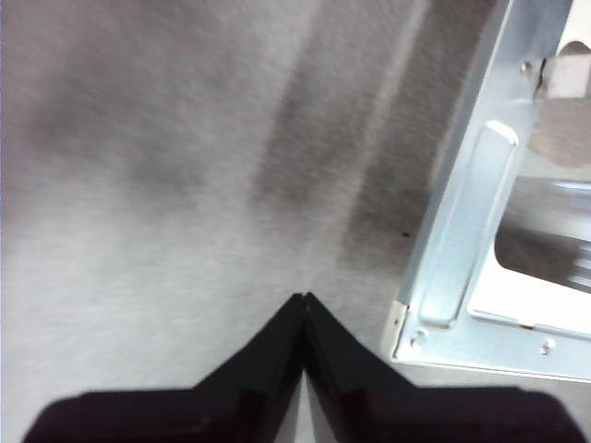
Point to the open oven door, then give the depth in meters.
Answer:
(480,221), 0.145 meters

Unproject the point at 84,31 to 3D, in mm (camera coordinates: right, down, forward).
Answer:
(-67, -59, 130)

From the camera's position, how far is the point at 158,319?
159mm

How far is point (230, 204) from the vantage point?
0.161 m

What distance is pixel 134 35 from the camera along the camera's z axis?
0.136 meters

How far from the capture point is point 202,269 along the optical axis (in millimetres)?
162

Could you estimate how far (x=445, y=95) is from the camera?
191mm

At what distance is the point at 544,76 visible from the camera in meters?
0.139

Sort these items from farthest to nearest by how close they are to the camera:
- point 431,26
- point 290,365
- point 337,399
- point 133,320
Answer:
point 431,26 > point 133,320 > point 290,365 > point 337,399

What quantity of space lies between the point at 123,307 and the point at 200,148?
0.212ft

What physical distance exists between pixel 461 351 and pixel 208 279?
0.326ft

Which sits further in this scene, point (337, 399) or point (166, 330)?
point (166, 330)

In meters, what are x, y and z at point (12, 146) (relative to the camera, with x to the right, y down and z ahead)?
(-0.089, -0.023, 0.128)

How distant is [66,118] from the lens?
13.3 cm

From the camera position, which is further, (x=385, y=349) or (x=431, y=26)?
(x=431, y=26)

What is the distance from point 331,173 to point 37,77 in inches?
4.21

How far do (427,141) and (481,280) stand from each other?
0.069 meters

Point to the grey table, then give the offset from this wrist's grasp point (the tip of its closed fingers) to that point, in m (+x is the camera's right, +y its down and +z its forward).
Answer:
[138,185], offset (-0.058, -0.043, 0.023)

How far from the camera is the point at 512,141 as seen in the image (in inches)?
5.57
